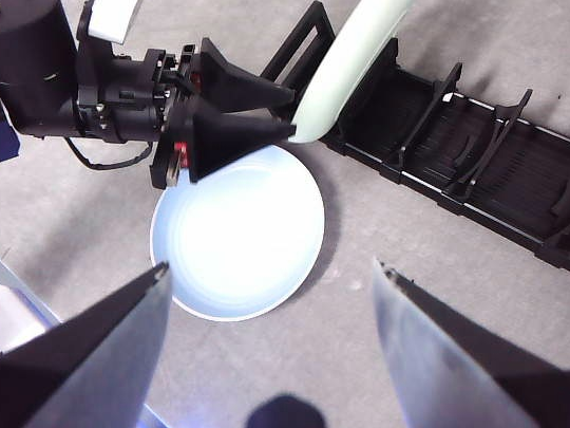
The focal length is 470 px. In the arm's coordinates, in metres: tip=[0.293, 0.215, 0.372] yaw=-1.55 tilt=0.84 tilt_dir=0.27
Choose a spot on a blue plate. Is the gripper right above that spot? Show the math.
Blue plate: at (241, 237)
Spot straight below the gripper: (375, 365)
Gap right in the image ≈ -0.135 m
Gap up in the image ≈ 0.134 m
Image right, in the arm's axes = (cos(yaw), sin(yaw)) = (cos(-1.55), sin(-1.55)) = (0.021, -1.000)
Image up, in the arm's axes = (-sin(yaw), cos(yaw)) = (1.000, 0.021)
Move = gap right × image right + gap up × image up = -0.135 × (0.021, -1.000) + 0.134 × (1.000, 0.021) = (0.131, 0.138) m
Goal = tip + move = (0.293, 0.215) + (0.131, 0.138) = (0.424, 0.353) m
Length of the move = √(0.131² + 0.138²) = 0.190 m
Lined up (within 0.02 m)? 0.190 ≥ 0.02, so no
